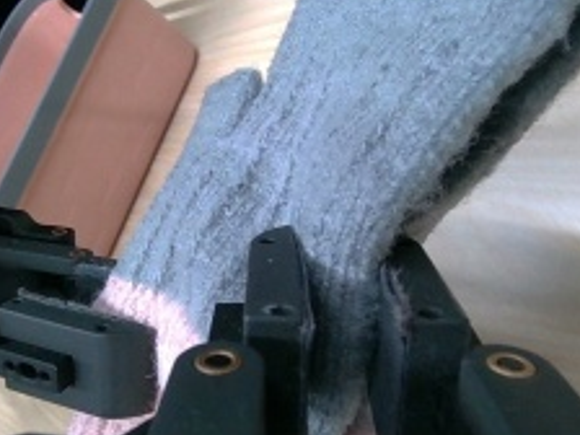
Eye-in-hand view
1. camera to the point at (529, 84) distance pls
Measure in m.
Its depth is about 0.090m.
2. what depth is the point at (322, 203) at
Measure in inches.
3.9in, roughly.
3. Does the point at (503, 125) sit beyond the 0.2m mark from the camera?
No
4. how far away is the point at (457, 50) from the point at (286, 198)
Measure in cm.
I'd say 4.1cm.
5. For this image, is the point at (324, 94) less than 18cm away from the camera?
Yes
